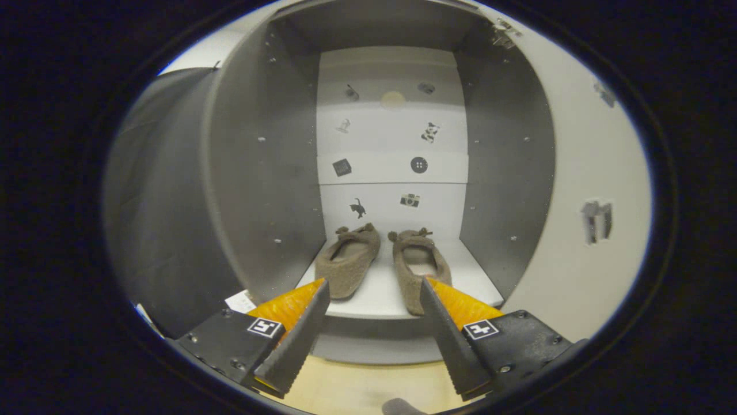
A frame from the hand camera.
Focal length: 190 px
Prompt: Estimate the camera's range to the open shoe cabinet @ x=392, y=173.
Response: Around 38.9 centimetres.

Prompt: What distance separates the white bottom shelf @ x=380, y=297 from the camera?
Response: I'd say 24.4 centimetres.

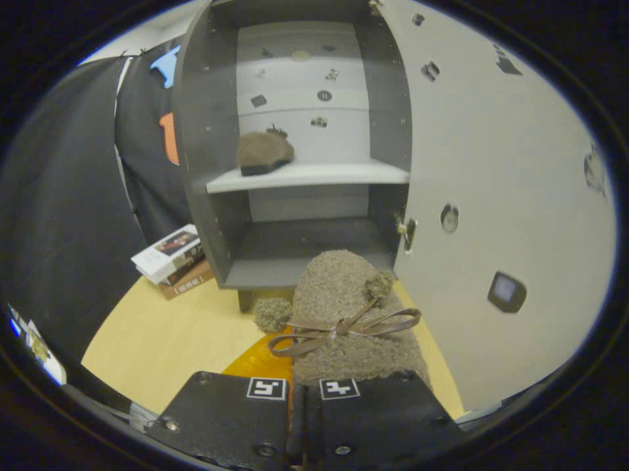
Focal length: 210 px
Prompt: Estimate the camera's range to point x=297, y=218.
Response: Around 61.4 centimetres.

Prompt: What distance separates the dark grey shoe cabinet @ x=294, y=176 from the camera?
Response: I'd say 31.5 centimetres.

